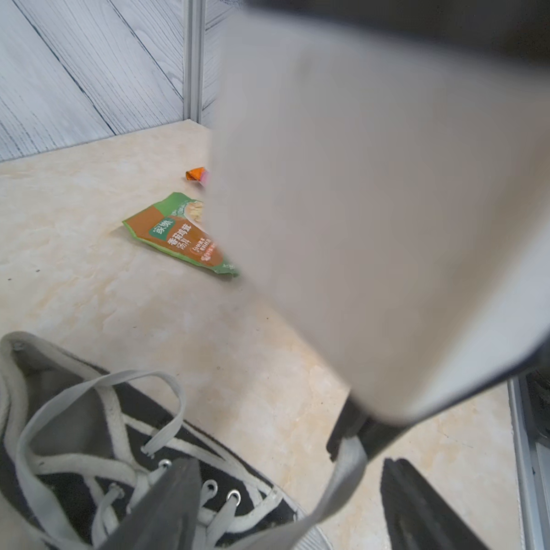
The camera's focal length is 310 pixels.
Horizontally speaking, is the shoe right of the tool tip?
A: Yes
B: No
B
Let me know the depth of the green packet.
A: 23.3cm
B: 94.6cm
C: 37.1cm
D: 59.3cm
C
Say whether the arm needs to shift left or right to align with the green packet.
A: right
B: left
B
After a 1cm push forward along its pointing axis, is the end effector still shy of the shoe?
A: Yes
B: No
A
